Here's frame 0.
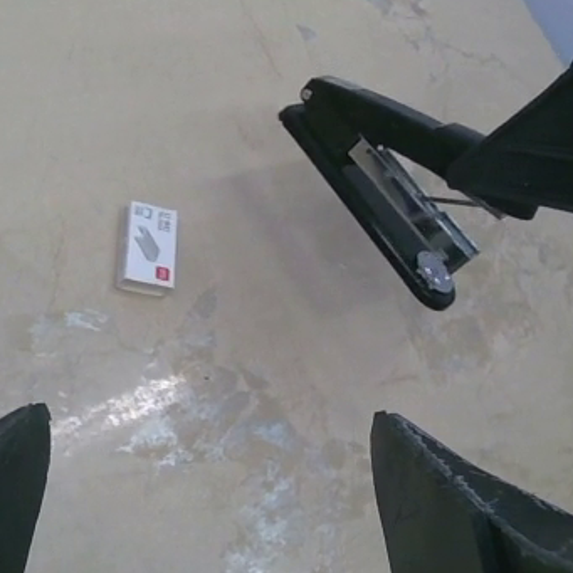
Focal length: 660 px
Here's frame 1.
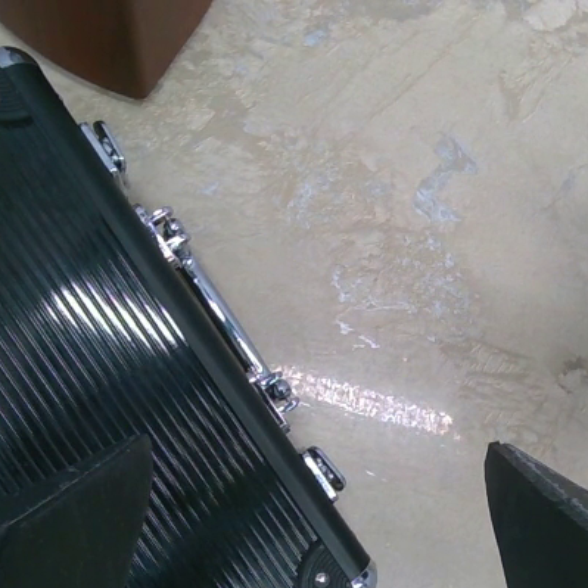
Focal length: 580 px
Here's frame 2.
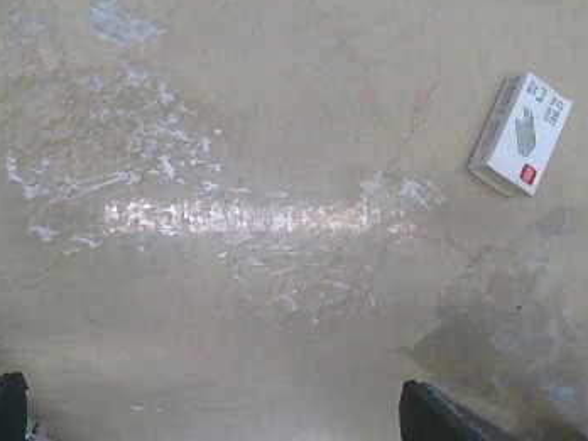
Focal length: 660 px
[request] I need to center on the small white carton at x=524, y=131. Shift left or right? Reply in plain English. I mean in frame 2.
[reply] I'm going with right.
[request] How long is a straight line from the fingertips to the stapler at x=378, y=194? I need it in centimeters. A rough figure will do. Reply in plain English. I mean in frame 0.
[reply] Roughly 26 cm.
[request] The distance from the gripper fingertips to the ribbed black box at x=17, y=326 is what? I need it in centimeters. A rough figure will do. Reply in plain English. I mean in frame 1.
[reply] Something like 16 cm.
